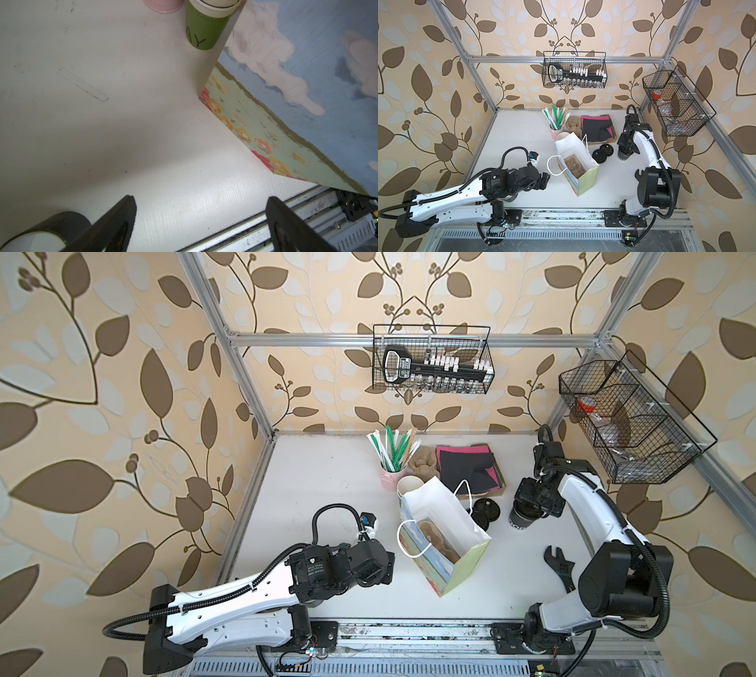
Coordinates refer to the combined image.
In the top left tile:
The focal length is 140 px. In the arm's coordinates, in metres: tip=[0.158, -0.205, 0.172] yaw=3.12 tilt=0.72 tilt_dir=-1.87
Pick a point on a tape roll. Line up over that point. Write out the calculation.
Tape roll: at (41, 235)
Going straight down, the gripper lands at: (177, 176)
Error right in the picture ≈ -0.173 m
Error up in the picture ≈ -0.060 m
Picture right, in the arm's axes = (cos(yaw), sin(yaw)) = (cos(3.12), sin(3.12)) = (-1.000, 0.022)
Picture up, in the arm's axes = (-sin(yaw), cos(yaw)) = (-0.022, -1.000)
Move = error right × picture right + error up × picture up = -0.173 × (-1.000, 0.022) + (-0.060) × (-0.022, -1.000) = (0.174, 0.056) m
Target = tip + move = (0.158, -0.205) + (0.174, 0.056) = (0.332, -0.149) m
Length of the move = √(0.174² + 0.056²) = 0.183 m
Lined up before moving (within 0.02 m)? 0.183 ≥ 0.02, so no
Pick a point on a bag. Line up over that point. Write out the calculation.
Bag: at (307, 84)
Going straight down, the gripper lands at: (177, 176)
Error right in the picture ≈ 0.080 m
Error up in the picture ≈ 0.081 m
Picture right, in the arm's axes = (cos(yaw), sin(yaw)) = (cos(3.12), sin(3.12)) = (-1.000, 0.022)
Picture up, in the arm's axes = (-sin(yaw), cos(yaw)) = (-0.022, -1.000)
Move = error right × picture right + error up × picture up = 0.080 × (-1.000, 0.022) + 0.081 × (-0.022, -1.000) = (-0.082, -0.079) m
Target = tip + move = (0.158, -0.205) + (-0.082, -0.079) = (0.076, -0.284) m
Length of the move = √((-0.082)² + (-0.079)²) = 0.114 m
Lined up before moving (within 0.02 m)? 0.114 ≥ 0.02, so no
